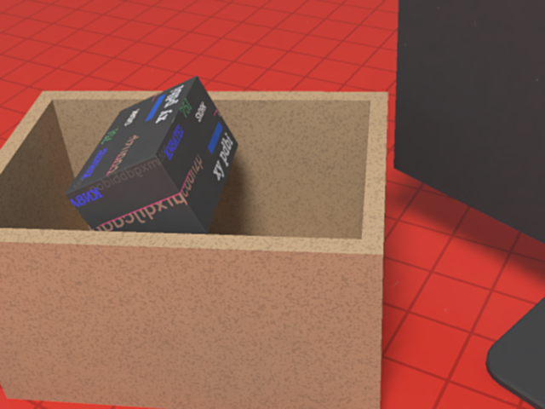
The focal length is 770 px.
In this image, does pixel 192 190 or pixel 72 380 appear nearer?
pixel 192 190

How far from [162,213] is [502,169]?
269 millimetres

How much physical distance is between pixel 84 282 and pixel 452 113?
312 millimetres

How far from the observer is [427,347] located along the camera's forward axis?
0.635 m

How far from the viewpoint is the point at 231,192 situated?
70.1 cm

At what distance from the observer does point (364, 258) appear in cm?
48.0

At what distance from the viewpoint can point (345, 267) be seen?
0.487 metres

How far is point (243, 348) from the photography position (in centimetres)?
54.9

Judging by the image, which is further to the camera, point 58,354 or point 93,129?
point 93,129

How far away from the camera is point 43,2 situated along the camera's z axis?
1.279 m

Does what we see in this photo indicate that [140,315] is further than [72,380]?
No

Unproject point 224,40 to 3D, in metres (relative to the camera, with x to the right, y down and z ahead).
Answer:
(-0.070, -0.238, 1.115)

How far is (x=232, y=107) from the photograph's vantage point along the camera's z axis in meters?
0.645

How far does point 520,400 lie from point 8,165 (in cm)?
43.1

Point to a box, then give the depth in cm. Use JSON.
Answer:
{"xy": [157, 165], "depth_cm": 50.1}

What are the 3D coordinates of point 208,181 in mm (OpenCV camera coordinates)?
(-47, -16, 556)

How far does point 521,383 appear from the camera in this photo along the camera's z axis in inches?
23.13

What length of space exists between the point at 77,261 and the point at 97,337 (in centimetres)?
7.6
